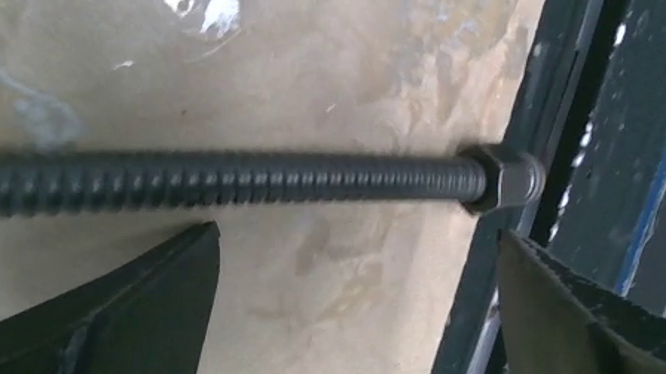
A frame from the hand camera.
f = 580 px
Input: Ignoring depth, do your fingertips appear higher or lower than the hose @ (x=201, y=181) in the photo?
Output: lower
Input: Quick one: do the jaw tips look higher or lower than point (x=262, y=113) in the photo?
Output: lower
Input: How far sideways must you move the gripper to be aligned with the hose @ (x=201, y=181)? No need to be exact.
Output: 4 cm left
